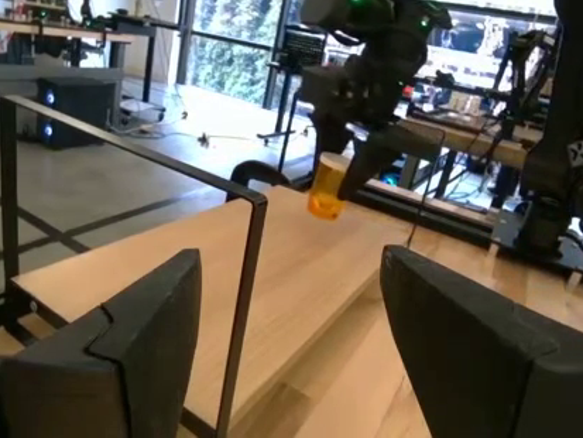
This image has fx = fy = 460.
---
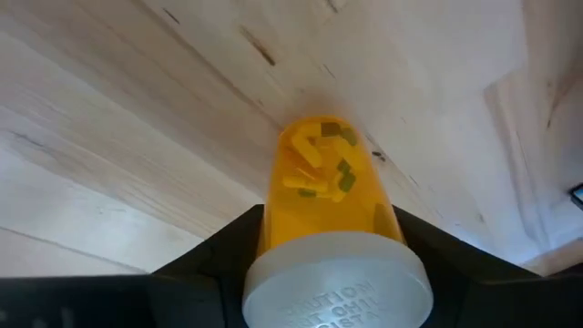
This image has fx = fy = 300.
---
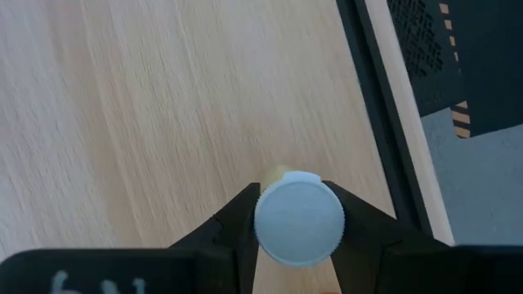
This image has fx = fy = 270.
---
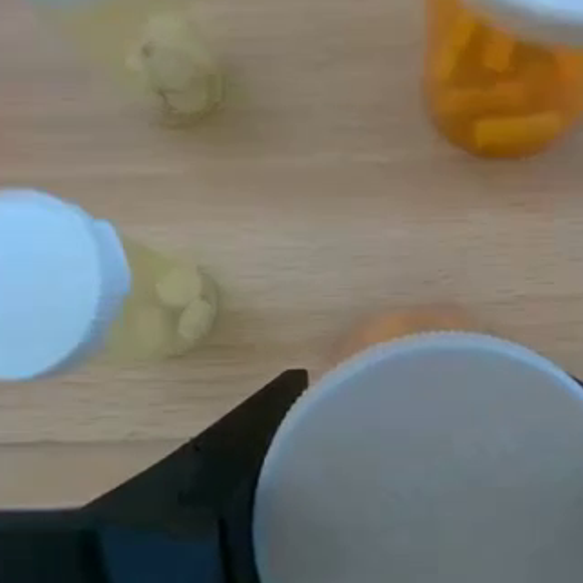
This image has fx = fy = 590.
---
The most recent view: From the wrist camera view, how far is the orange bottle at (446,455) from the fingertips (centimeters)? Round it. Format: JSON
{"answer_cm": 4}
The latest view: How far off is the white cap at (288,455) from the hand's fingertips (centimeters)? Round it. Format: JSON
{"answer_cm": 4}
